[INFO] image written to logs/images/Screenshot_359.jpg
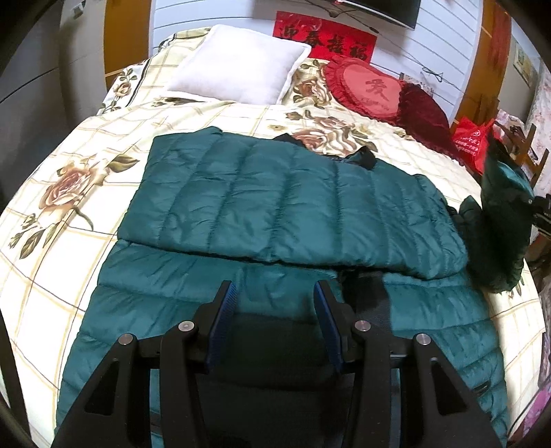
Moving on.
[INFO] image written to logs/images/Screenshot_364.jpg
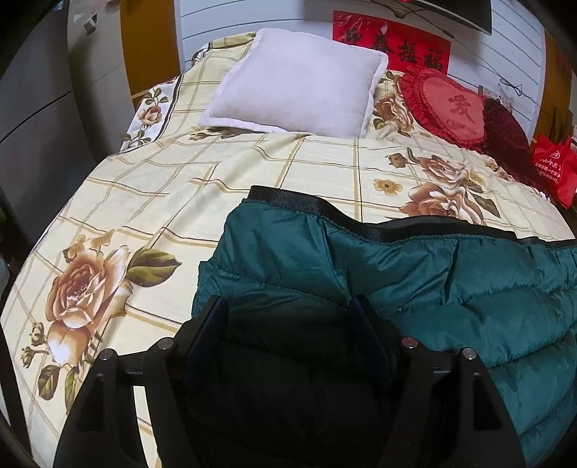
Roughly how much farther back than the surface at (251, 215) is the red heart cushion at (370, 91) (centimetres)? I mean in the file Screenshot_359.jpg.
55.8 cm

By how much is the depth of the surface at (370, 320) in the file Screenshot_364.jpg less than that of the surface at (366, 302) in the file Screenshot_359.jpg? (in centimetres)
6.3 cm

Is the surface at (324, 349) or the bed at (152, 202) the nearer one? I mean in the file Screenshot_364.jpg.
The surface at (324, 349)

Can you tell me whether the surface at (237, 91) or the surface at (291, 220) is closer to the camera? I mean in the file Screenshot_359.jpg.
The surface at (291, 220)

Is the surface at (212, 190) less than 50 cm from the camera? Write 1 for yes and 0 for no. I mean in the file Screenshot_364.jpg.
1

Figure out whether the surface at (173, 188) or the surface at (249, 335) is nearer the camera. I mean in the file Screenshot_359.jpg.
The surface at (249, 335)

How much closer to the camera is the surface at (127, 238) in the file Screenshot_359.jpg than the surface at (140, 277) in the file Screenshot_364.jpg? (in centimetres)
2.8 cm

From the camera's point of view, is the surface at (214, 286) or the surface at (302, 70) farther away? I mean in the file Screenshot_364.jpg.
The surface at (302, 70)

